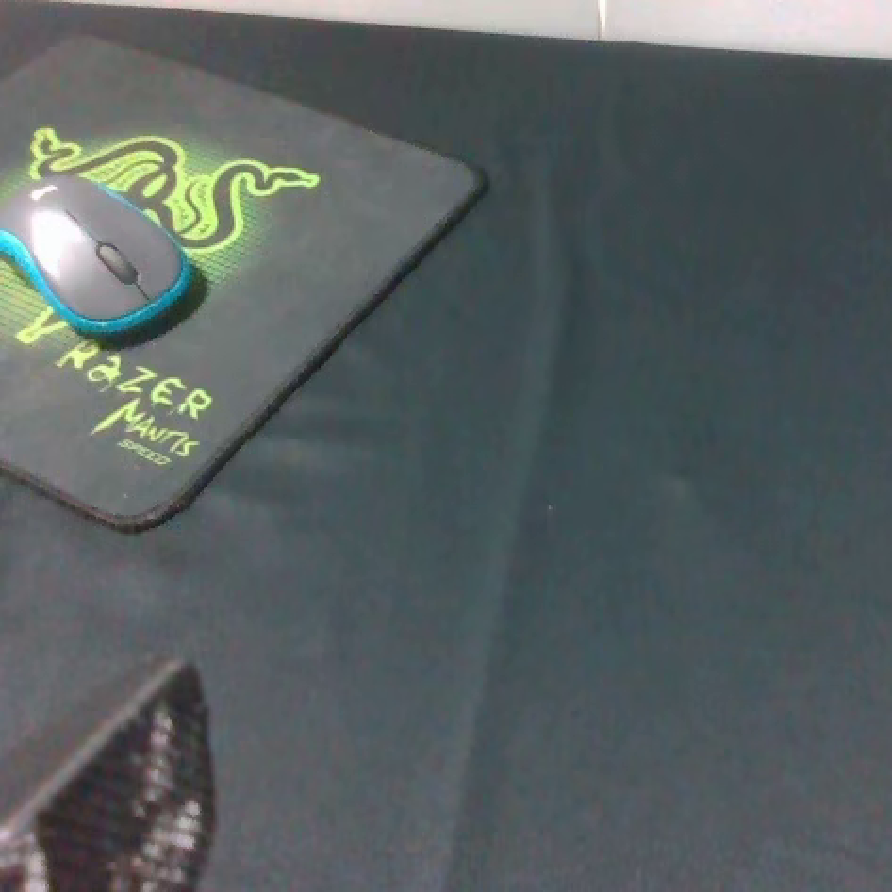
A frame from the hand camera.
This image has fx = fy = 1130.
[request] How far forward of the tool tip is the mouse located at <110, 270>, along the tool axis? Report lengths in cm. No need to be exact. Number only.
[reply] 38
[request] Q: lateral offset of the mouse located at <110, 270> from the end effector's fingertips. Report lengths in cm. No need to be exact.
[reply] 21 to the left
